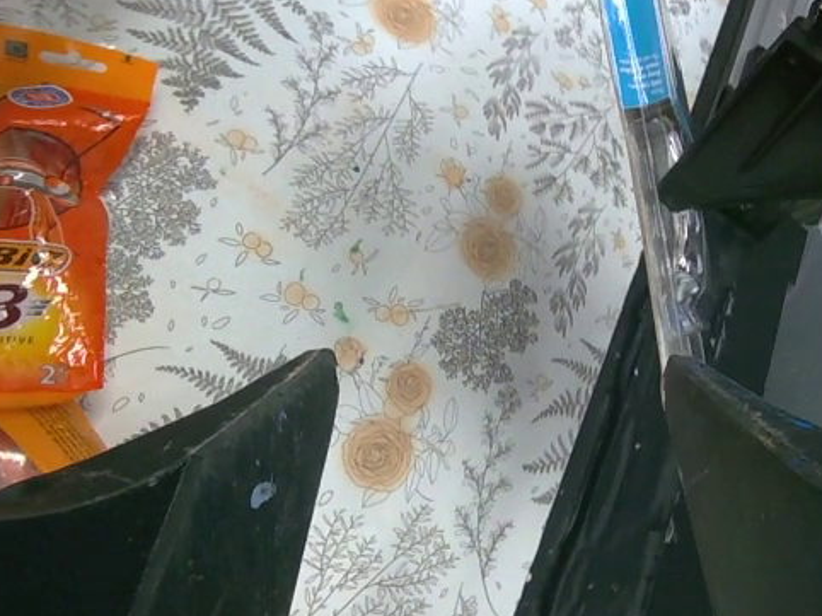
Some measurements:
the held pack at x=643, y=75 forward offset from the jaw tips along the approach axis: 16 cm
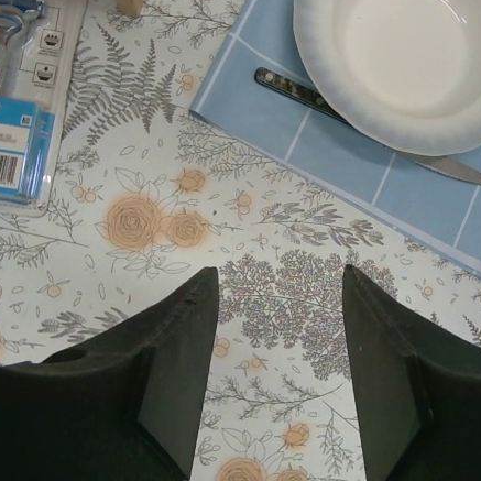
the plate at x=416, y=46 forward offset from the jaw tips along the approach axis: 28 cm
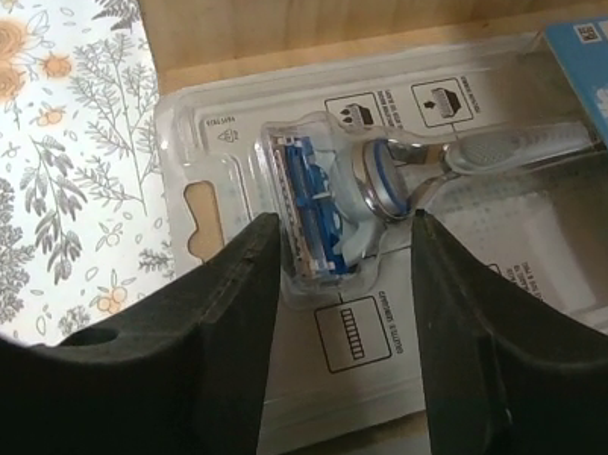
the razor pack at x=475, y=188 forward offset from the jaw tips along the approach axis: 2 cm
